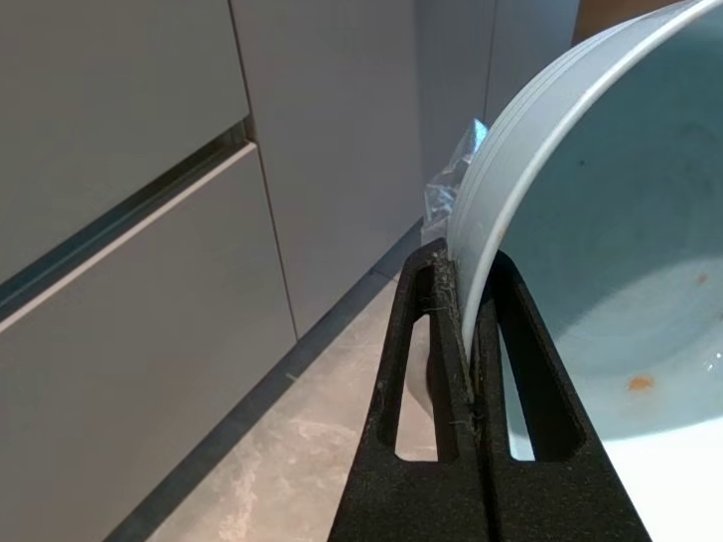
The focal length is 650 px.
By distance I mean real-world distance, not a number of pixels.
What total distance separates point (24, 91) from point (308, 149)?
310mm

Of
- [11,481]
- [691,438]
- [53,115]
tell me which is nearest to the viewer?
[691,438]

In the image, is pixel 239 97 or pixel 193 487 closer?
pixel 239 97

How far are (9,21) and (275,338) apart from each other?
46.5 centimetres

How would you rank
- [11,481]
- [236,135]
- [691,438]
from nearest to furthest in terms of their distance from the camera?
[691,438], [11,481], [236,135]

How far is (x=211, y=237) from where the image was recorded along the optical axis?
62.0 centimetres

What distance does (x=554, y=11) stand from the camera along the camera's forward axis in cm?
108.6

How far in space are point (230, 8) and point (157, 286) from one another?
0.797 feet

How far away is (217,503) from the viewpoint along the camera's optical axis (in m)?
0.80

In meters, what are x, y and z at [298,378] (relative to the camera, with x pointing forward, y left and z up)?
(0.923, 0.088, -0.154)

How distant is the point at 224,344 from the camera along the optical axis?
0.71m

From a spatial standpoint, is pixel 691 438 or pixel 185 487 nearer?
pixel 691 438

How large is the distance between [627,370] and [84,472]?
53.9cm

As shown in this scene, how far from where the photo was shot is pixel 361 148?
777 millimetres

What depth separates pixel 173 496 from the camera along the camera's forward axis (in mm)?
807

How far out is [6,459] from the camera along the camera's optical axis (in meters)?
0.52

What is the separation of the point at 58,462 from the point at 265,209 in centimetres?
29.9

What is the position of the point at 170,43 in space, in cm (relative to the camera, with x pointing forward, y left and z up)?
(49.7, 14.1, 16.9)

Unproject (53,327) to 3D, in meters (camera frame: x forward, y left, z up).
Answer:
(0.510, 0.235, -0.044)

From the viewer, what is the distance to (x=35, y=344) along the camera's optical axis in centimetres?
50.3

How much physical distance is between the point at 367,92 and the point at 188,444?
1.442ft

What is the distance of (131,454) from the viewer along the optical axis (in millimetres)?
649

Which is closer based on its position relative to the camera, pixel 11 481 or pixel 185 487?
pixel 11 481
